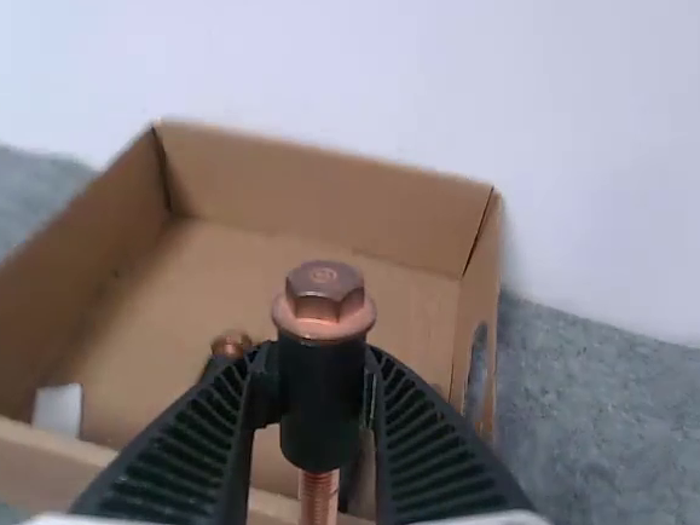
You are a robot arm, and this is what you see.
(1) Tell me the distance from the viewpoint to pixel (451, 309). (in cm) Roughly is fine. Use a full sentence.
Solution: The camera sees pixel (451, 309) at a depth of 31 cm.
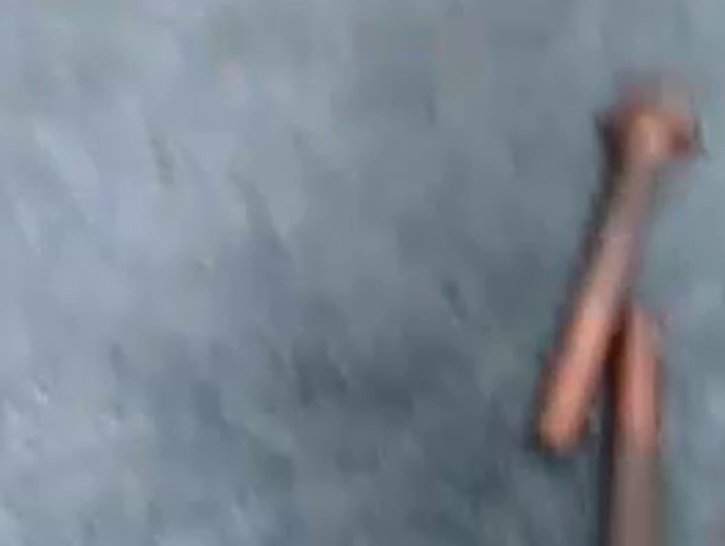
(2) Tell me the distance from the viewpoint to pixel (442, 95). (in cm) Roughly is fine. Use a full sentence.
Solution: The camera sees pixel (442, 95) at a depth of 26 cm.
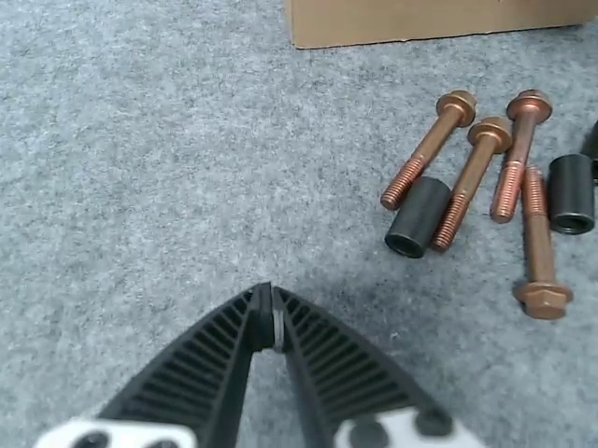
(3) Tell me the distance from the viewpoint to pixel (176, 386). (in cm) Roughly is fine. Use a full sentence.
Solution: The camera sees pixel (176, 386) at a depth of 9 cm.
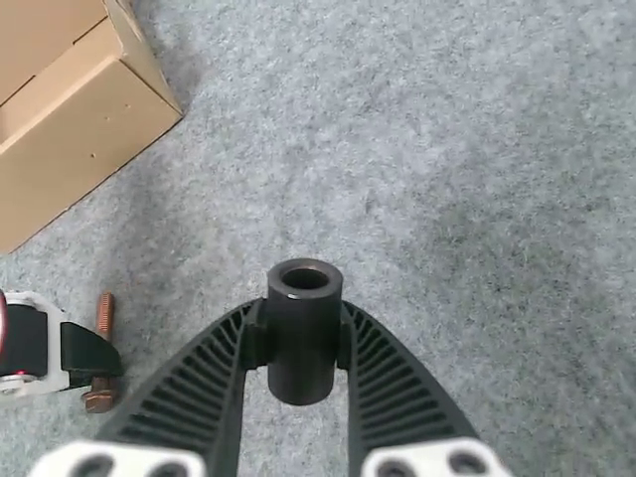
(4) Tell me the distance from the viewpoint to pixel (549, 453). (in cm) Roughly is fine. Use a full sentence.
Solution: The camera sees pixel (549, 453) at a depth of 18 cm.
